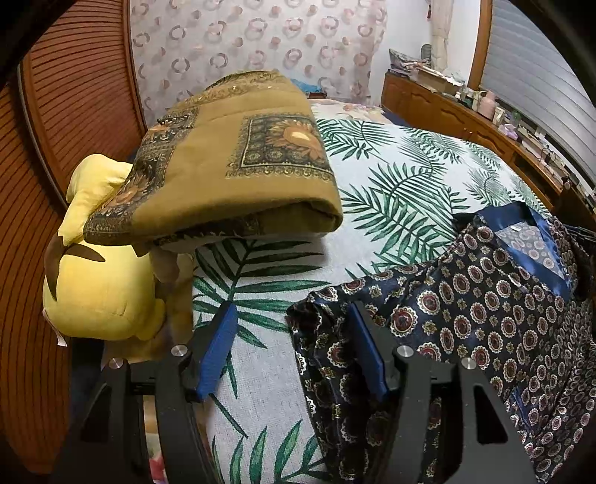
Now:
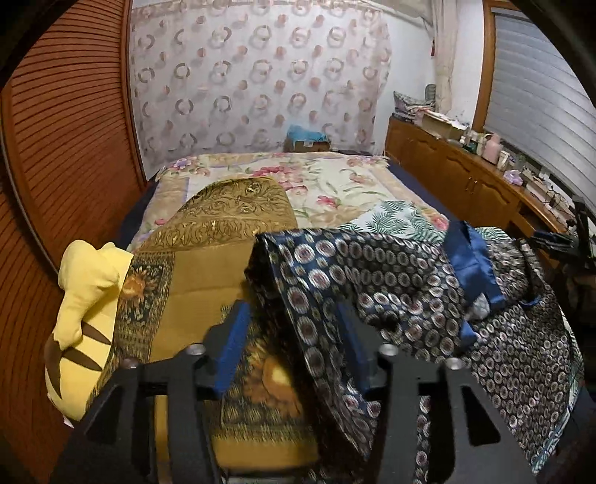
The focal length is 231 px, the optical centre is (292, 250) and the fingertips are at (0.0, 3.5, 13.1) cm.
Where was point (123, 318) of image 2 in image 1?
[149, 142]
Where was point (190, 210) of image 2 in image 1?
[212, 88]
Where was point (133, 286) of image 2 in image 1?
[159, 128]
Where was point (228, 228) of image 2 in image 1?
[247, 86]
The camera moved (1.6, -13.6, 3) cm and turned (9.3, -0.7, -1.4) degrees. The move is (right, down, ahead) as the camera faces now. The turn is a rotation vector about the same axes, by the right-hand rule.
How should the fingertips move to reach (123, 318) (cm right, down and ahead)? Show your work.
Match in image 1: (149, 142)
Lens distortion: too large to triangulate
Depth ≈ 15.6 cm
Right of the camera ≈ -14.7 cm
Down from the camera ≈ 5.9 cm
Offset = (right, down, depth) - fingertips = (-14.7, 5.9, 15.6) - (0.0, 3.5, 13.1) = (-14.7, 2.4, 2.5) cm
Between the fingers? no
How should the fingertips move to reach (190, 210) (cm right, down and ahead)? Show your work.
Match in image 1: (212, 88)
Lens distortion: too large to triangulate
Depth ≈ 24.5 cm
Right of the camera ≈ -11.7 cm
Down from the camera ≈ -4.6 cm
Offset = (right, down, depth) - fingertips = (-11.7, -4.6, 24.5) - (0.0, 3.5, 13.1) = (-11.7, -8.1, 11.4) cm
Between the fingers? no
